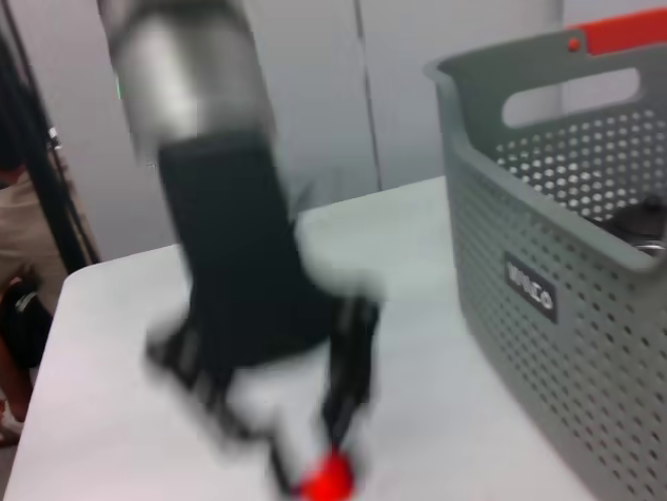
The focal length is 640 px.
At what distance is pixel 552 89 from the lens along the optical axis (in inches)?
31.34

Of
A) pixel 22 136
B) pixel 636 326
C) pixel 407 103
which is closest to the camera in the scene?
pixel 636 326

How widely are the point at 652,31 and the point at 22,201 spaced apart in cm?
121.2

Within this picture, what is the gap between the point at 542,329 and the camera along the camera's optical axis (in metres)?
0.334

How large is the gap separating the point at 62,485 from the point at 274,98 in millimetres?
514

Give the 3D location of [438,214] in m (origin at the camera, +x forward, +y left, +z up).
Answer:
(0.680, -0.112, 0.038)

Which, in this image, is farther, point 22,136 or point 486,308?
point 22,136

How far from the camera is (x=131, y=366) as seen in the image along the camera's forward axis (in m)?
0.524

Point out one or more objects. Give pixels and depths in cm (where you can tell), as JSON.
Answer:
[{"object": "block", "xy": [329, 479]}, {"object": "person", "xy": [21, 263], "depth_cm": 138.4}]

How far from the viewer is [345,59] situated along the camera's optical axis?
30.62 inches

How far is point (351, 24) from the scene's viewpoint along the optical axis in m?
0.760

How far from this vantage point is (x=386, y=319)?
520 millimetres

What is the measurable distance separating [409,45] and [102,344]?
492 mm

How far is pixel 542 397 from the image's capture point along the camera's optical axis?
1.160 feet

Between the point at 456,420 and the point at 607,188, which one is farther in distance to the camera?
the point at 607,188

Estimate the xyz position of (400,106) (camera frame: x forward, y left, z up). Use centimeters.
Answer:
(81.3, -8.6, 18.4)

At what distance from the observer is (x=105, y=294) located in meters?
0.646

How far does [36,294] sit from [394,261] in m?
1.076
